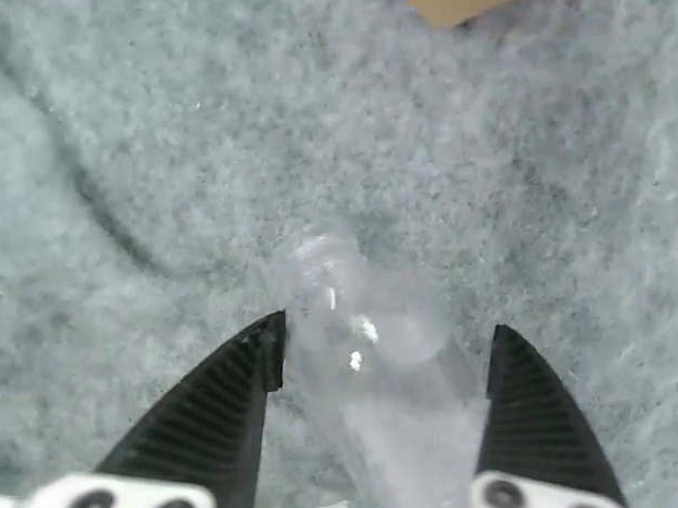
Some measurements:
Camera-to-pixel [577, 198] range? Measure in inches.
5.7in
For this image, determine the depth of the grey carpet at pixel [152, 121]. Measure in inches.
4.9in
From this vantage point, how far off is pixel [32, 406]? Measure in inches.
5.4in
